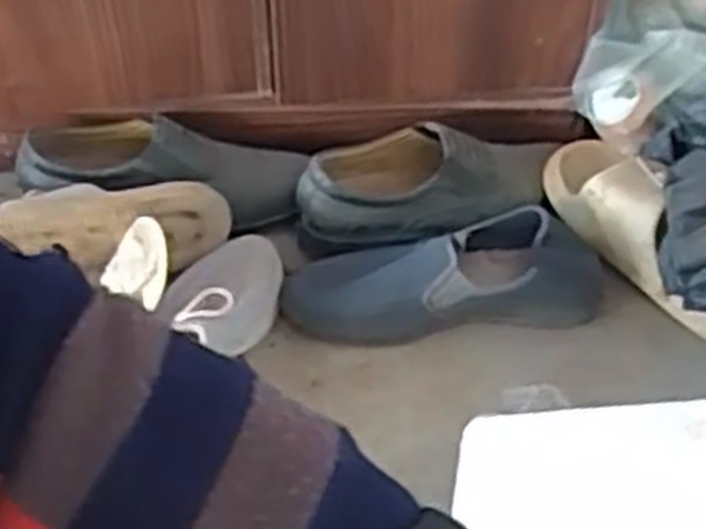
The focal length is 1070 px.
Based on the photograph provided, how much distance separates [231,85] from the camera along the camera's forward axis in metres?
0.974

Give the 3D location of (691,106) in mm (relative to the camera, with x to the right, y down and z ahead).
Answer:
(284, -132, 909)

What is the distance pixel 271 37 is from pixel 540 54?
0.236m

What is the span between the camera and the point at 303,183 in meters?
0.918

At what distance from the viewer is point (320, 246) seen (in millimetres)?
939

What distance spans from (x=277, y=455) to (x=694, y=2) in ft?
2.644

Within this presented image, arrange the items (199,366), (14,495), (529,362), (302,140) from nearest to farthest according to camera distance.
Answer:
(14,495) → (199,366) → (529,362) → (302,140)

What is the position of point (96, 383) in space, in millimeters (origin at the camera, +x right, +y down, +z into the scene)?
(-65, 30, 270)

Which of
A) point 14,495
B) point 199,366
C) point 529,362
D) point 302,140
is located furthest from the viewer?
point 302,140

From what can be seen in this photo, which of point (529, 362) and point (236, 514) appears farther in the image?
point (529, 362)

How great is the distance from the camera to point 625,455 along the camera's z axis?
1.929 feet

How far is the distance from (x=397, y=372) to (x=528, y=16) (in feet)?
1.057

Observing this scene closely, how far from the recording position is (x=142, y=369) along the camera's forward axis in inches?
10.84

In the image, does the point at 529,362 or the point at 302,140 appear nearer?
the point at 529,362

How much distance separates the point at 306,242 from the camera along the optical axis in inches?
37.18

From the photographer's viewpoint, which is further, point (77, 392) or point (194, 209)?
point (194, 209)

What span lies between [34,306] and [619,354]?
2.293 feet

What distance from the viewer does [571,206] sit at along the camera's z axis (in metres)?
0.950

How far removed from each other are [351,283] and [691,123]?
0.317 metres

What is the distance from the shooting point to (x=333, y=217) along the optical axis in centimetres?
92.7

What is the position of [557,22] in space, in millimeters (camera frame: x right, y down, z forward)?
(174, -206, 916)

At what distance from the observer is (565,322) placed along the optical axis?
0.916 m

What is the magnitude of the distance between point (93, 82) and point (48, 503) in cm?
74.7
